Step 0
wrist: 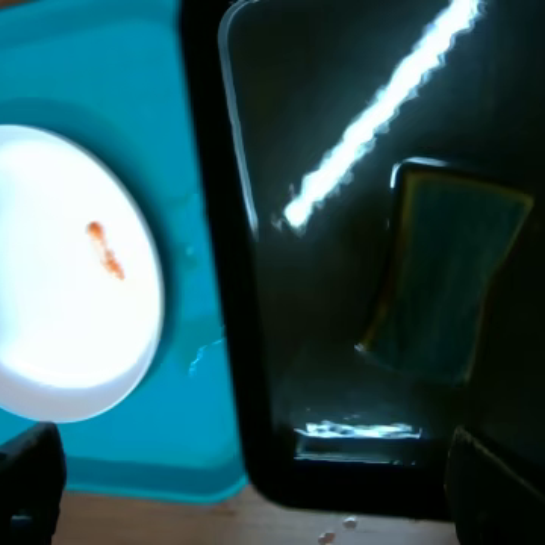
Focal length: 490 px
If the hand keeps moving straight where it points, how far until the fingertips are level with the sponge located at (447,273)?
0.149 meters
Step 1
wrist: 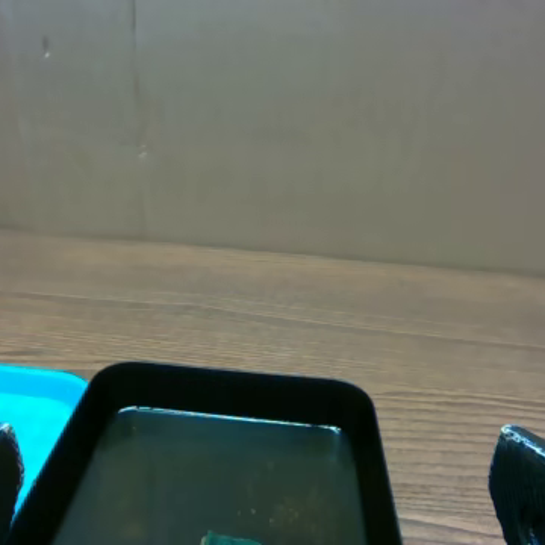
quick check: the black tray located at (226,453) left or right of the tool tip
Left
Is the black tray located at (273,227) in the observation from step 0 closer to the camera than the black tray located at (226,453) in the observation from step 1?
Yes
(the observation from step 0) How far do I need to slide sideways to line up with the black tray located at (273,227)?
0.010 meters right
